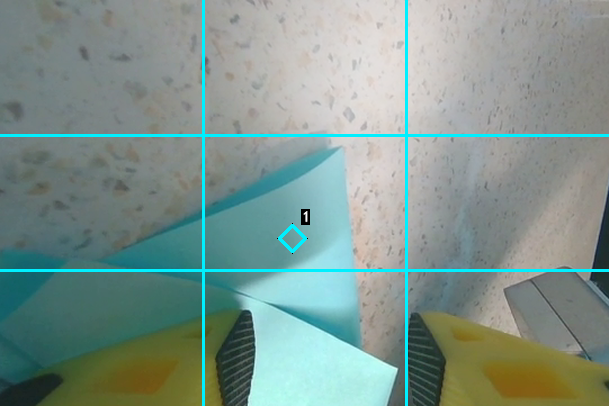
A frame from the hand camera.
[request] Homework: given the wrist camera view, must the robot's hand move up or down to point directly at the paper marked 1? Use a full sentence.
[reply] Judging by the wrist camera, the tool tip reaches alignment with the paper marked 1 by moving up.
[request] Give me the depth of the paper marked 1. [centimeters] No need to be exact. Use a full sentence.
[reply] The range from the camera to the paper marked 1 is 11 cm.
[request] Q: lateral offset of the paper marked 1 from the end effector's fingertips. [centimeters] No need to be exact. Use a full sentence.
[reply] The off-center distance of the paper marked 1 from the gripper centerline is 1 cm to the left.
